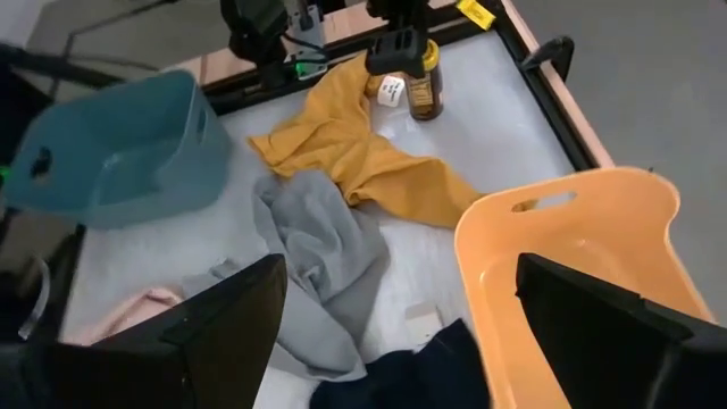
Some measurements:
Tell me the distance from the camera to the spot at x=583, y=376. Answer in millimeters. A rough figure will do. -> 78 mm
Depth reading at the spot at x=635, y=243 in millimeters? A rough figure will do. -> 352 mm
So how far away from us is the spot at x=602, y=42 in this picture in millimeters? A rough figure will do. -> 1561 mm
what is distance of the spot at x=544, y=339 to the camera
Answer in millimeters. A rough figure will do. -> 91 mm
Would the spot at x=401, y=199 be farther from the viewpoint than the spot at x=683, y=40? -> no
